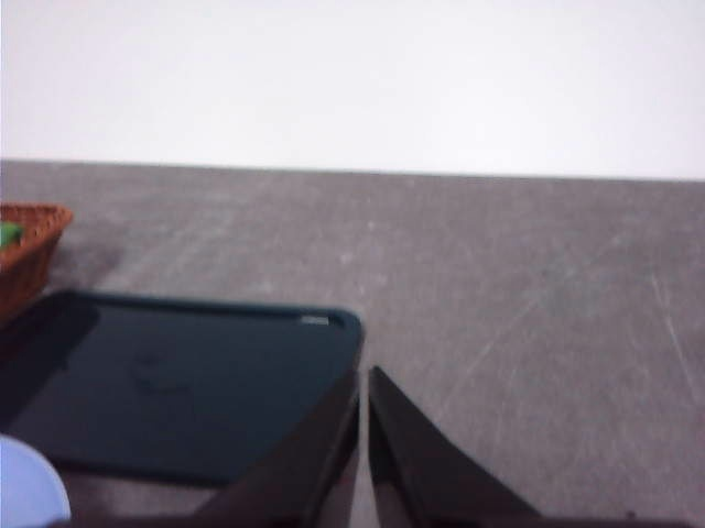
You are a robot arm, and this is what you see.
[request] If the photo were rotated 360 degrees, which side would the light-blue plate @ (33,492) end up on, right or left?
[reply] Left
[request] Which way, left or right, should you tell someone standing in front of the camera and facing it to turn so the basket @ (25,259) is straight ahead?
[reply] Right
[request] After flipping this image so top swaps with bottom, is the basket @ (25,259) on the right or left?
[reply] Left
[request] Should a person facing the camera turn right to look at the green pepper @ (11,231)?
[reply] Yes
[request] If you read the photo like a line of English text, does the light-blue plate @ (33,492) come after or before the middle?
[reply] Before
